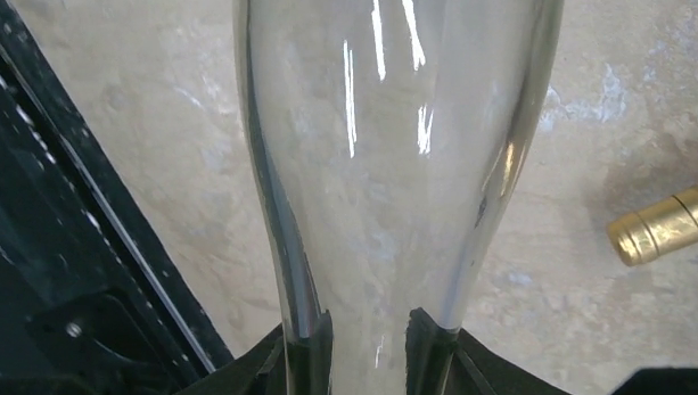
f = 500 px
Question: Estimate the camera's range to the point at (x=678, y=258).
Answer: 12.3 inches

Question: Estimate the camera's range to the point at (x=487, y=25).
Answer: 10.0 inches

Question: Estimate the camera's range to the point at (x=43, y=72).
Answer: 11.0 inches

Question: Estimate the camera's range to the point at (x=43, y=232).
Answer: 12.3 inches

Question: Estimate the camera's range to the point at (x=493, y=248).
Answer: 12.3 inches

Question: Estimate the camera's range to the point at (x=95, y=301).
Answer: 12.9 inches

